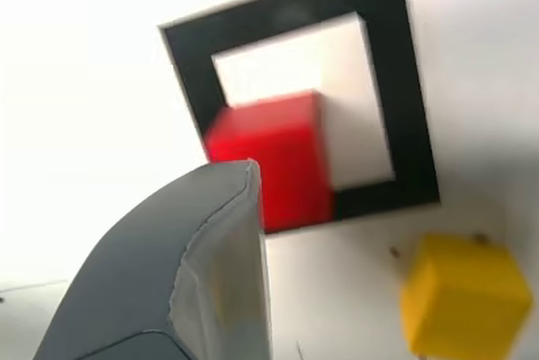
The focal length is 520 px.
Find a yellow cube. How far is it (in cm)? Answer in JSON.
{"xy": [467, 299], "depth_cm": 20.4}
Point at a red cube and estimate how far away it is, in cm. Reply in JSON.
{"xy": [276, 133], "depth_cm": 18.3}
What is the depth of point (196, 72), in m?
0.22
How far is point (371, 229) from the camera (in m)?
0.24
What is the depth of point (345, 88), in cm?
21.2
